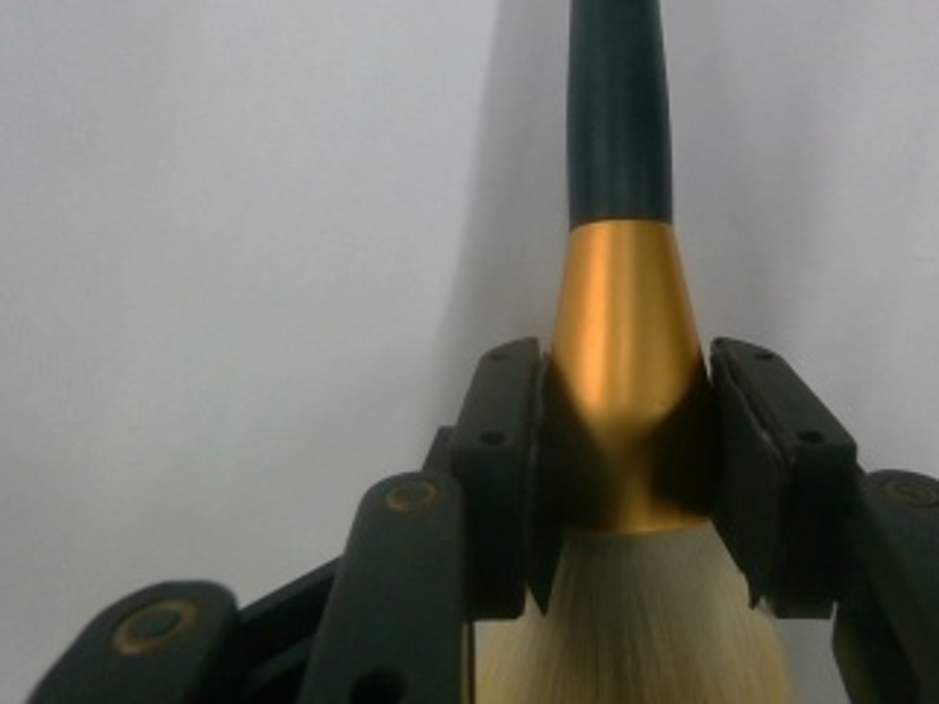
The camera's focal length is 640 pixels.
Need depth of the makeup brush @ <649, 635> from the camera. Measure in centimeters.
7.8 centimeters
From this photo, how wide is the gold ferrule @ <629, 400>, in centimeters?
2.2 centimeters
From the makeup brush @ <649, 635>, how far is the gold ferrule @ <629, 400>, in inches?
1.1 inches
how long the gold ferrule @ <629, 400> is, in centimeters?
4.0 centimeters
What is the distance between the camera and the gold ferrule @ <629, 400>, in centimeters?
8.3 centimeters
